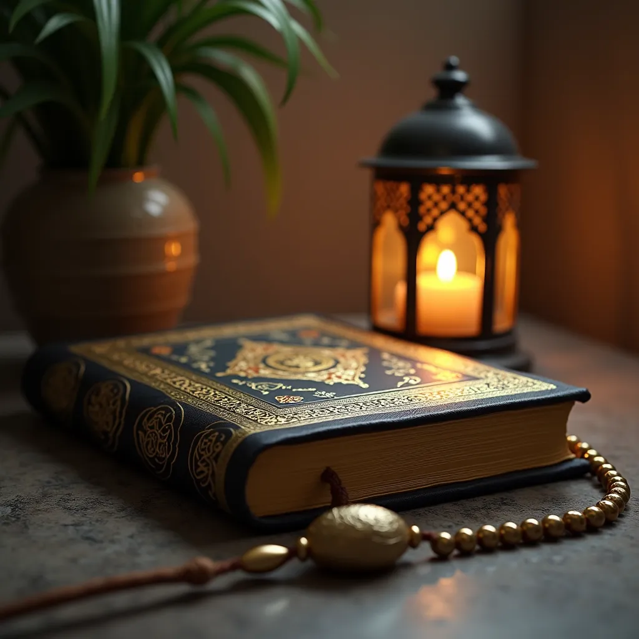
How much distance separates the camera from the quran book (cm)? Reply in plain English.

Around 71.8 centimeters.

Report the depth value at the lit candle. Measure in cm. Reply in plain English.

Looks like 91.7 centimeters.

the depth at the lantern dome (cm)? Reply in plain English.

The depth is 90.2 centimeters.

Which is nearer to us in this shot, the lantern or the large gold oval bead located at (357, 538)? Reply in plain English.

That would be the large gold oval bead.

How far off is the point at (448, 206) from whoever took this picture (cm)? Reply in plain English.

It's 90.2 centimeters away.

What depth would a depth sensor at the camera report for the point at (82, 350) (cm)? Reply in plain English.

85.4 centimeters from the camera.

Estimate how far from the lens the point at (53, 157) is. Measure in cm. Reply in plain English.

Roughly 94.4 centimeters from the viewpoint.

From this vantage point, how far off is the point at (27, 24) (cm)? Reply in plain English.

Roughly 90.4 centimeters from the viewpoint.

